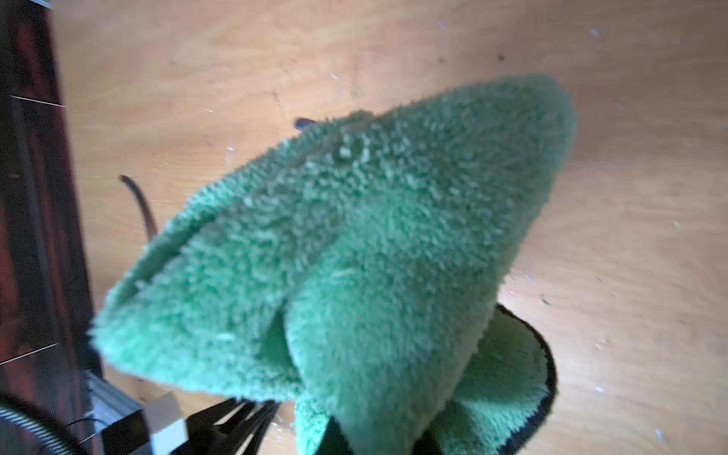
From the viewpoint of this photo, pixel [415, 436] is 6.4 centimetres away.
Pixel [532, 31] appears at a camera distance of 16.1 centimetres.
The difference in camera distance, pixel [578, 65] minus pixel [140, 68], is -20.7 centimetres.
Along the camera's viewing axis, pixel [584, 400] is 17.1 centimetres out.
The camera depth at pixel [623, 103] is 14.6 centimetres.
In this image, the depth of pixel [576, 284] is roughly 16.6 centimetres.
